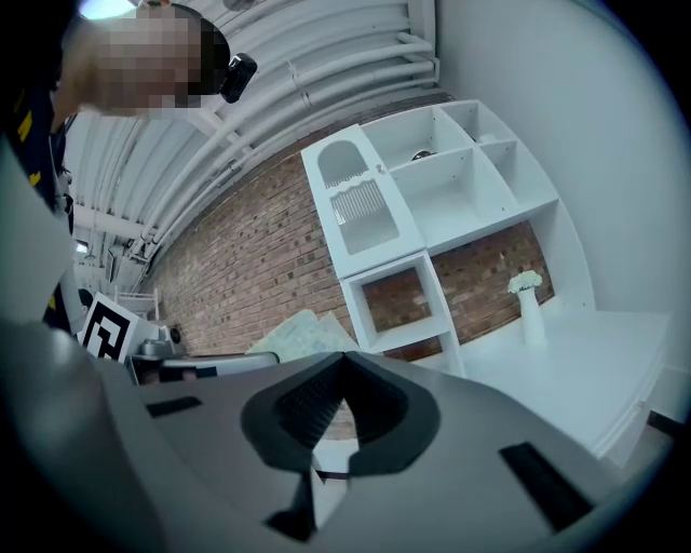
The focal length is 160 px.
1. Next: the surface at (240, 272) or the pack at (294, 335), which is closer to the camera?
the pack at (294, 335)
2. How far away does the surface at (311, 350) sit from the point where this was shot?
14.5 cm
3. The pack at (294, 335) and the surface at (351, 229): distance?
45.3 cm
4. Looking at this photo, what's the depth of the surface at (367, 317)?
60.9 cm
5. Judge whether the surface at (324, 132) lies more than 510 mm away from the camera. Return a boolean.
true
